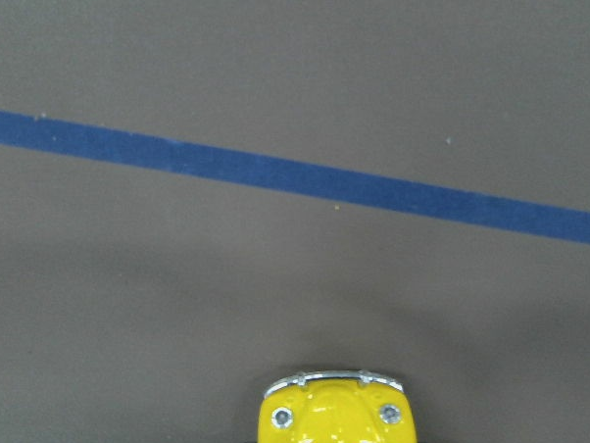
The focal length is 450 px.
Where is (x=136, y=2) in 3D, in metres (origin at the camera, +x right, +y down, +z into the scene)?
(-0.044, -0.061, 0.127)

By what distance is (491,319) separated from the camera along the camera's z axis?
5.82 inches

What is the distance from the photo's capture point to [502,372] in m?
0.152

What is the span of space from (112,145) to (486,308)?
128mm

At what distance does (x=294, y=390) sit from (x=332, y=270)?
0.039 m

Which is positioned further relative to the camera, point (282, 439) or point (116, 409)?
point (116, 409)

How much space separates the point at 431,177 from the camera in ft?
0.453

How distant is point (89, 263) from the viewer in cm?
14.4

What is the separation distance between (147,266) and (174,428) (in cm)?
5.8

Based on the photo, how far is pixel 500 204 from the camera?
0.140 meters

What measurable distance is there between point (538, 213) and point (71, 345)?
0.156m

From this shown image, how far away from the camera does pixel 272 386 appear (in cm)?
14.8

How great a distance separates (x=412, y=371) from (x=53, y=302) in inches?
4.71

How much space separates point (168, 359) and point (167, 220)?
4.6 cm

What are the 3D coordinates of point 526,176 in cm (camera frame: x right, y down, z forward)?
(7.1, -1.4, 13.8)

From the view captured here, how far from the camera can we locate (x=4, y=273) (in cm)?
14.5

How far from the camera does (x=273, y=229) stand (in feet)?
0.463

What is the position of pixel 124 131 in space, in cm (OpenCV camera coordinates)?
(-5.0, -2.6, 13.5)

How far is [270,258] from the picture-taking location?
0.143 meters
